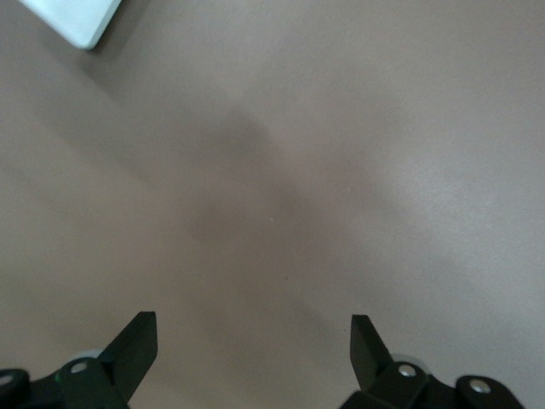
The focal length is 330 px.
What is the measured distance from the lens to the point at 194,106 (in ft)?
0.910

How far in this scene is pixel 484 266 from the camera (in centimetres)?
29.4

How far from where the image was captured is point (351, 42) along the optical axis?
0.253 m

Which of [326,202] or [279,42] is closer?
[279,42]

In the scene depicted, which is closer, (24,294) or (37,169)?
(37,169)

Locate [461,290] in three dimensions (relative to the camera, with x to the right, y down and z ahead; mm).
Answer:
(173, 77, 303)

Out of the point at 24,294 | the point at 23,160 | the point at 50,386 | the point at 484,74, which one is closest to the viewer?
the point at 50,386

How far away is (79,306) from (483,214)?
405 millimetres

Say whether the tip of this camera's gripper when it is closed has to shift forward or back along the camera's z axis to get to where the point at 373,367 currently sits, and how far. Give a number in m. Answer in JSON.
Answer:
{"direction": "back", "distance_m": 0.049}

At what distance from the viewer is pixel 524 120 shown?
0.843 feet

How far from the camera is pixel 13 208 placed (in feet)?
1.058

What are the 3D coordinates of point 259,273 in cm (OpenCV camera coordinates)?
(-1.5, 6.2, 31.8)

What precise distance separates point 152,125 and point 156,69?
0.151ft

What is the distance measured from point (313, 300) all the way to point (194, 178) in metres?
0.162

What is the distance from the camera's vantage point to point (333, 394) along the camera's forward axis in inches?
13.80

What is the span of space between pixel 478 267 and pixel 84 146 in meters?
0.372

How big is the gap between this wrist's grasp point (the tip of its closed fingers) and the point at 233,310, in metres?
0.176

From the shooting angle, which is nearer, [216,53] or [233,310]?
[216,53]

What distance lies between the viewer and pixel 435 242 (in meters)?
0.293

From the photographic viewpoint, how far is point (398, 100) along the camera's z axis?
26.2cm

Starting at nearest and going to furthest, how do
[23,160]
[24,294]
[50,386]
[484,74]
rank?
1. [50,386]
2. [484,74]
3. [23,160]
4. [24,294]

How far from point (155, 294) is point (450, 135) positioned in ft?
1.018

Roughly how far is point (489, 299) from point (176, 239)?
11.71 inches

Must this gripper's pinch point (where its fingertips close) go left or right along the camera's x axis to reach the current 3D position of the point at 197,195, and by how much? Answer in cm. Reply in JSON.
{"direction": "left", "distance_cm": 6.0}

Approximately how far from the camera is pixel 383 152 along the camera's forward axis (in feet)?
0.900

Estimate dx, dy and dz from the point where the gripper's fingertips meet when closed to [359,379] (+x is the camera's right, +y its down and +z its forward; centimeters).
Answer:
(4.5, 0.8, -3.1)

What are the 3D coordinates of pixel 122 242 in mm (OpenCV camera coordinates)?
(-150, 34, 322)
